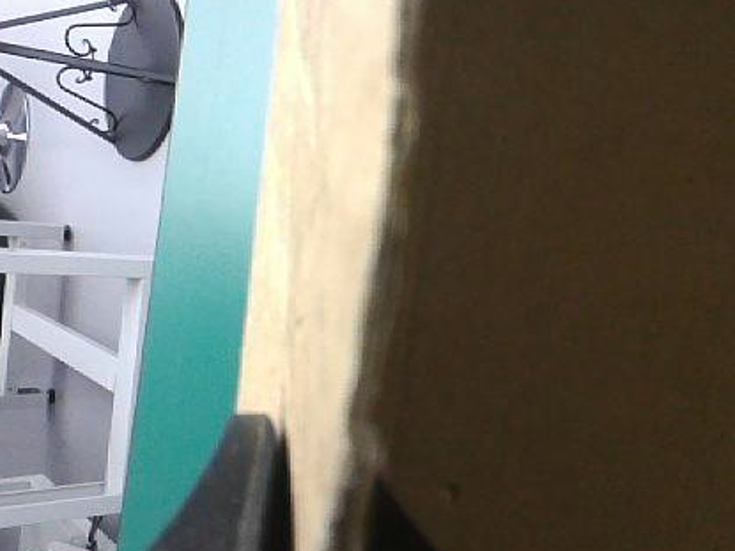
For this image, determine the depth of the spot at (x=4, y=392).
A) 3.11 m
B) 4.65 m
C) 2.08 m
D) 6.94 m
A
Which is closest to the camera between the spot at (x=36, y=68) and the spot at (x=156, y=18)?
A) the spot at (x=36, y=68)
B) the spot at (x=156, y=18)
B
Which sits closer to the camera, the spot at (x=139, y=169) or the spot at (x=50, y=243), in this frame?
A) the spot at (x=139, y=169)
B) the spot at (x=50, y=243)
A
Please tell me the depth of the spot at (x=68, y=473) as seen from the camera.
A) 2.88 m
B) 23.65 m
C) 5.81 m
D) 11.72 m
A
